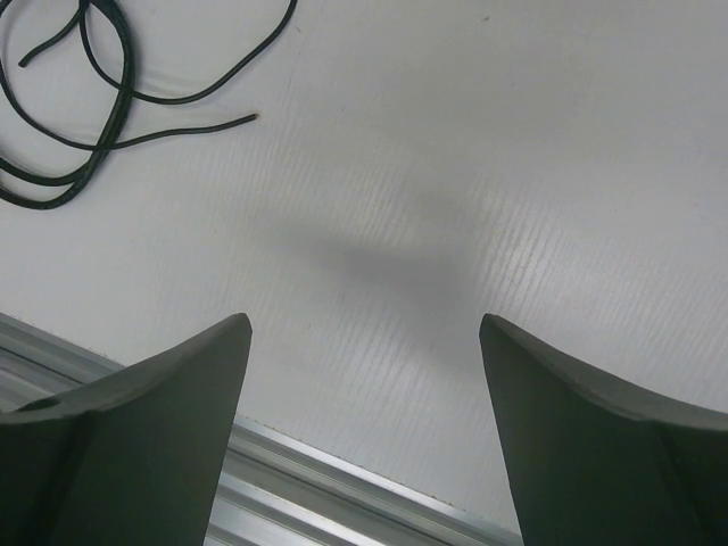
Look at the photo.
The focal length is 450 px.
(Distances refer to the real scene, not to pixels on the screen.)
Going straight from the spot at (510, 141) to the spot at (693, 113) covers 88 millimeters.
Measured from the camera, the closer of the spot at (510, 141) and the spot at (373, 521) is the spot at (510, 141).
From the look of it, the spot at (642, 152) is 223 millimeters from the camera.
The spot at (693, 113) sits 218 millimeters from the camera.
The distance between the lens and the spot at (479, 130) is 233 millimeters.
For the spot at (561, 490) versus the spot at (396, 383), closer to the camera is the spot at (561, 490).
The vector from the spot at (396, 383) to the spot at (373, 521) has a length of 93 millimeters.
